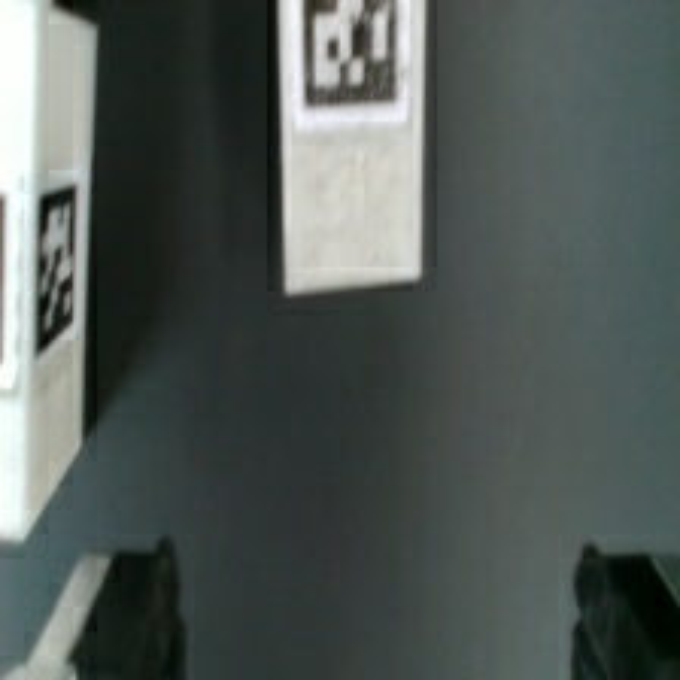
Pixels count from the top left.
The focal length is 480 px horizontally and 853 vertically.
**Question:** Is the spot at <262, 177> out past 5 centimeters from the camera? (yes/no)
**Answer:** Yes.

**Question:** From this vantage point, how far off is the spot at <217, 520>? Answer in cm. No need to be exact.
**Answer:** The camera is 14 centimeters from the spot at <217, 520>.

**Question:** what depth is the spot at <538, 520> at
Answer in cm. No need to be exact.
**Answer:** I'd say 15 centimeters.

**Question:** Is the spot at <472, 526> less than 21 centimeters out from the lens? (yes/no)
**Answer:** Yes.

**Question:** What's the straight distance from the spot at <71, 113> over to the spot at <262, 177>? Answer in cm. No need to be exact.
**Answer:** My estimate is 5 centimeters.

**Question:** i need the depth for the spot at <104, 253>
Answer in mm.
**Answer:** Roughly 127 millimeters.

